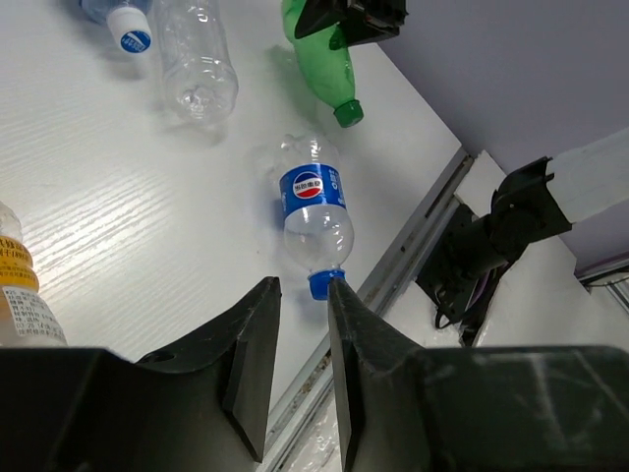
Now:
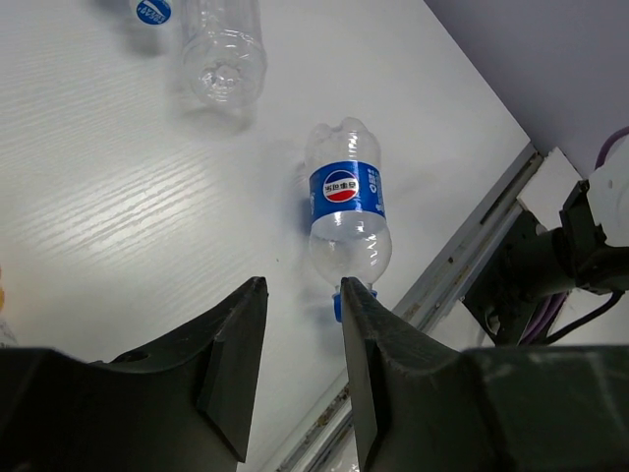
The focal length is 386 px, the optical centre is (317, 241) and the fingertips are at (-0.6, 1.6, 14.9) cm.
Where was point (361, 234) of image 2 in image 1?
[328, 224]
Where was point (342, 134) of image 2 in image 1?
[305, 142]
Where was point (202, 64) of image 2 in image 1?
[183, 86]
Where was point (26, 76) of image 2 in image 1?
[25, 100]
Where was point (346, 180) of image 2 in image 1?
[312, 179]
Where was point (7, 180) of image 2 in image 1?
[19, 190]
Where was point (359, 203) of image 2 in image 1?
[324, 197]
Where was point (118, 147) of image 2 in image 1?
[112, 159]
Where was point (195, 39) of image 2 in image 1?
[175, 66]
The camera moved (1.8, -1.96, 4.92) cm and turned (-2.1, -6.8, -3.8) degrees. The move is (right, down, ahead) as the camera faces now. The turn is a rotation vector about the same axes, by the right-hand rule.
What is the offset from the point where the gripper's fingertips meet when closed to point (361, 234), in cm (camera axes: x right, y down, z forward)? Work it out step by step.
Match in image 1: (328, 224)
Lens distortion: small
Corrected for the turn = (328, 224) rotated by (2.1, 6.8, 3.8) degrees = (376, 212)
Shift in y = 212 - 234 = -22 px
Pixels from centre = 212 - 241 = -29 px
Depth = (focal length * move down - pixels from centre * move ahead) / shift = (386 * (-1.96) - (-29) * 4.92) / (-22) = (-756.56 - (-142.68)) / (-22) = -613.88 / (-22) = 27.9 cm
Right of the camera = (x - centre x) * depth / focal length = (361 - 317) * 27.9 / 386 = 3.2 cm
Down from the camera = (y - centre y) * depth / focal length = (234 - 241) * 27.9 / 386 = -0.5 cm
Offset = (right, down, depth) - fingertips = (3.2, -0.5, 27.9) - (-0.6, 1.6, 14.9) = (3.8, -2.1, 13.0) cm
Between the fingers? no
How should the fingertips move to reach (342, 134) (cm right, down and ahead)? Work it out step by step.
Match in image 1: (305, 142)
Lens distortion: small
Corrected for the turn = (305, 142) rotated by (2.1, 6.8, 3.8) degrees = (358, 127)
Shift in x = 358 - 342 = 16 px
Pixels from centre = 358 - 317 = 41 px
Depth = (focal length * move right - pixels from centre * move ahead) / shift = (386 * 1.8 - 41 * 4.92) / 16 = (694.8 - 201.72) / 16 = 493.08 / 16 = 30.8 cm
Right of the camera = (x - centre x) * depth / focal length = (342 - 317) * 30.8 / 386 = 2.0 cm
Down from the camera = (y - centre y) * depth / focal length = (134 - 241) * 30.8 / 386 = -8.5 cm
Offset = (right, down, depth) - fingertips = (2.0, -8.5, 30.8) - (-0.6, 1.6, 14.9) = (2.6, -10.1, 15.9) cm
Between the fingers? no
